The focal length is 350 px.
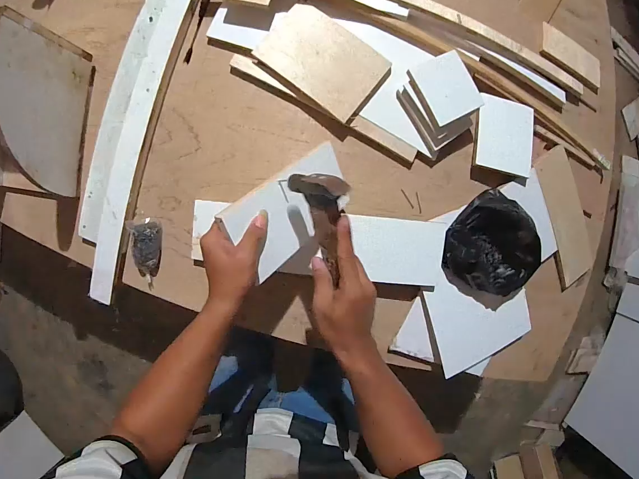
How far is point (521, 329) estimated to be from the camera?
0.623 meters

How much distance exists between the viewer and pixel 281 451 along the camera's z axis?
36.7 centimetres

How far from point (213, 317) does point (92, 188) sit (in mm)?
432

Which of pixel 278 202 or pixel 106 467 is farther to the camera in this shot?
pixel 278 202

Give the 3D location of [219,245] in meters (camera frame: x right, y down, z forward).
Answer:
(-0.124, 0.009, 0.415)

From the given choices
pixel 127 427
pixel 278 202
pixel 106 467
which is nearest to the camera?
pixel 106 467

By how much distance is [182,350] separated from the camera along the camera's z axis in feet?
1.236

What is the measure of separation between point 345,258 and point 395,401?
19.5 centimetres

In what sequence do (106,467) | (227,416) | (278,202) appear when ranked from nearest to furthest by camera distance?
(106,467)
(278,202)
(227,416)

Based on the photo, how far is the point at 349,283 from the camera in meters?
0.406

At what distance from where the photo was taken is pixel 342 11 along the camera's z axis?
20.74 inches

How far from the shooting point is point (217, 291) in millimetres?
411

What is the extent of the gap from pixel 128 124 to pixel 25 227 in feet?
1.320

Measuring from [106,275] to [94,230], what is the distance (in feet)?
0.317

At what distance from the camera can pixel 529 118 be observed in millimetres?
576

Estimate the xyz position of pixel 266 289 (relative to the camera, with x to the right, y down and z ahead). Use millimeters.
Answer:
(-109, 107, 719)

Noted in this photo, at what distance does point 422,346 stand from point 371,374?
0.290 meters

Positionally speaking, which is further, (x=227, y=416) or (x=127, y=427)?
(x=227, y=416)

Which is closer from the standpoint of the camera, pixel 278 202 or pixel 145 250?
pixel 278 202

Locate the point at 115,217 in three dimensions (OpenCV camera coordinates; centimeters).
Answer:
(-38.7, -3.3, 57.6)

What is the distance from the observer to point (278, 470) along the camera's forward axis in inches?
12.94

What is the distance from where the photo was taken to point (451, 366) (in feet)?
2.050

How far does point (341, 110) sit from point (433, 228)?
0.855 feet
